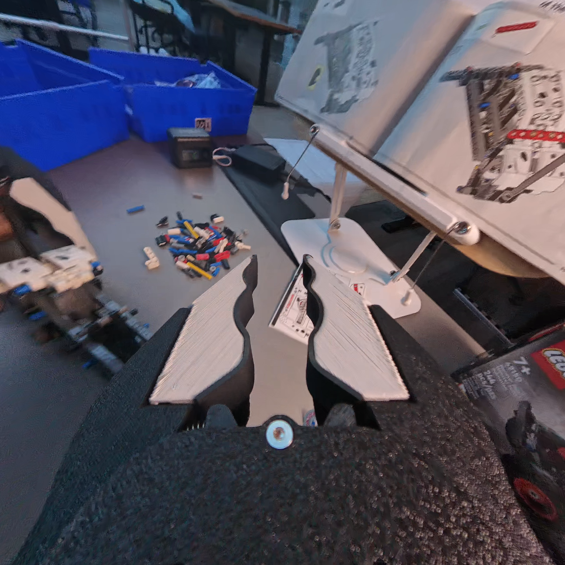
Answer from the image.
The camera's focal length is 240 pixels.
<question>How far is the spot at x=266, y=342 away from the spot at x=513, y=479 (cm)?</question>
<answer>26.1 cm.</answer>
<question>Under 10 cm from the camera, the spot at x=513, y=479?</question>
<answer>No.</answer>
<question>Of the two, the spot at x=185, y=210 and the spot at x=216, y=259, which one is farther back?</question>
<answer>The spot at x=185, y=210.</answer>
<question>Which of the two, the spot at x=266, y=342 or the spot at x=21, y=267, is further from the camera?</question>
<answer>The spot at x=266, y=342.</answer>
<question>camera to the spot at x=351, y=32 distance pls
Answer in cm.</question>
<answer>25.5 cm.</answer>
